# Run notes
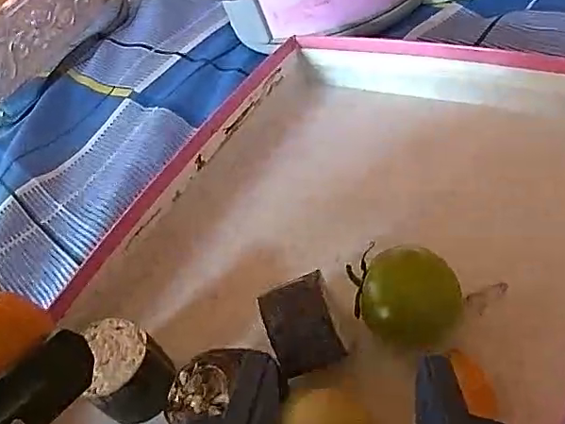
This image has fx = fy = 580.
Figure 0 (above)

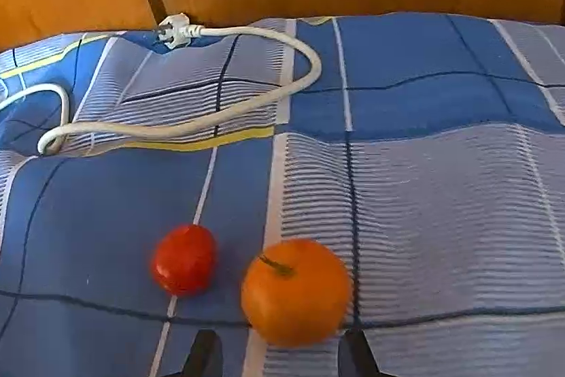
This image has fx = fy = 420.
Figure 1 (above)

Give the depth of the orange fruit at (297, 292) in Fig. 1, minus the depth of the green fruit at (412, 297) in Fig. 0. -4.6 cm
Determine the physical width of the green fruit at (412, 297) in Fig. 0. 3.5 cm
